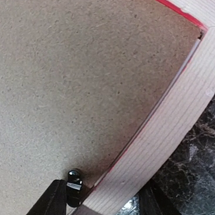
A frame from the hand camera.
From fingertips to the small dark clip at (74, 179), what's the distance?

1.6 centimeters.

